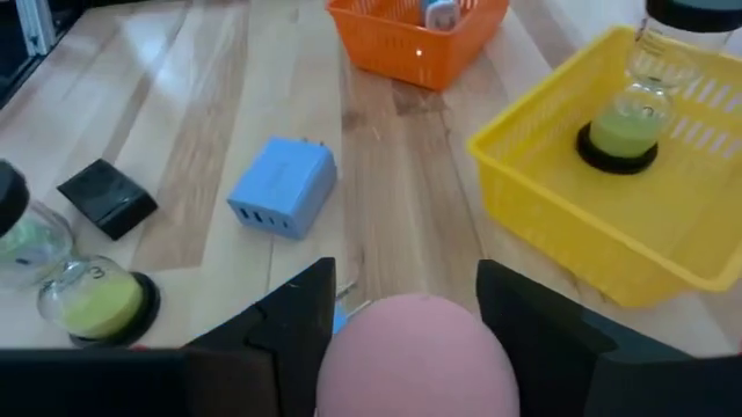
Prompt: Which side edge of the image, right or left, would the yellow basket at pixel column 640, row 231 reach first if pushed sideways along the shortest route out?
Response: Right.

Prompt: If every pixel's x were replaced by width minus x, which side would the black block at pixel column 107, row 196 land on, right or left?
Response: Right.

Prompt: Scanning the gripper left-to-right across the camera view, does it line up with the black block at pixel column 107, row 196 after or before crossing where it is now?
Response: Before.

